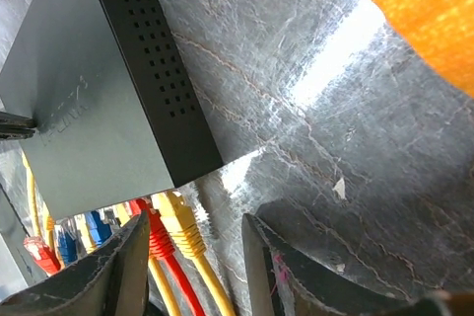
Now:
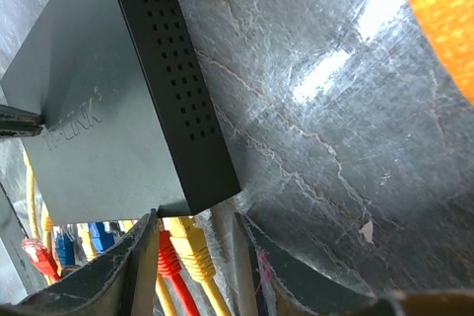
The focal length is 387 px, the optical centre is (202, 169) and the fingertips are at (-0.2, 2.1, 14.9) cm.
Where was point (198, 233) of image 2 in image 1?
[186, 211]
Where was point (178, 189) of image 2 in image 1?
[162, 166]
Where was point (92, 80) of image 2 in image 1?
[77, 69]
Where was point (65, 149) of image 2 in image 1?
[58, 142]
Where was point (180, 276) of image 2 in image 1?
[175, 258]
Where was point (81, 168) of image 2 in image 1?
[74, 159]
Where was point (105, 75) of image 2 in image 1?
[89, 62]
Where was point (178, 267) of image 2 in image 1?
[171, 248]
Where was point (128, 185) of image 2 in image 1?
[117, 169]
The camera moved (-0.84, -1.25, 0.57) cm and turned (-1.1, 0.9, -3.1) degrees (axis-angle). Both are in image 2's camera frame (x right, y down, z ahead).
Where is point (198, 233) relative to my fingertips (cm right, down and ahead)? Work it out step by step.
Same point in image 1: (186, 211)
Lens distortion: small
With the camera's turn undone = (186, 211) rotated by (1.1, -0.9, 3.1) degrees = (178, 202)
Parallax in y = 202 − 233 = -31 px
Pixels from centre = 202 − 169 = 33 px
Depth = (focal length × move down − pixels from centre × move ahead) / parallax = (387 × (-1.25) − 33 × 0.57) / (-31) = (-483.75 − 18.81) / (-31) = -502.56 / (-31) = 16.2 cm
Right of the camera = (x − centre x) × depth / focal length = (198 − 202) × 16.2 / 387 = -0.2 cm
Down from the camera = (y − centre y) × depth / focal length = (233 − 169) × 16.2 / 387 = 2.7 cm
Offset = (right, down, depth) − fingertips = (-0.2, 2.7, 16.2) − (-0.2, 2.1, 14.9) = (0.0, 0.6, 1.3) cm
Would the fingertips close on that exact spot? maybe
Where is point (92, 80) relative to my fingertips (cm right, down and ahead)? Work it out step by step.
Same point in image 1: (77, 69)
Lens distortion: small
With the camera's turn undone = (77, 69) rotated by (1.1, -0.9, 3.1) degrees = (75, 54)
Parallax in y = 54 − 80 = -26 px
Pixels from centre = 54 − 169 = -115 px
Depth = (focal length × move down − pixels from centre × move ahead) / parallax = (387 × (-1.25) − (-115) × 0.57) / (-26) = (-483.75 − (-65.55)) / (-26) = -418.2 / (-26) = 16.1 cm
Right of the camera = (x − centre x) × depth / focal length = (92 − 202) × 16.1 / 387 = -4.6 cm
Down from the camera = (y − centre y) × depth / focal length = (80 − 169) × 16.1 / 387 = -3.7 cm
Offset = (right, down, depth) − fingertips = (-4.6, -3.7, 16.1) − (-0.2, 2.1, 14.9) = (-4.4, -5.8, 1.2) cm
Would the fingertips close on that exact spot? no
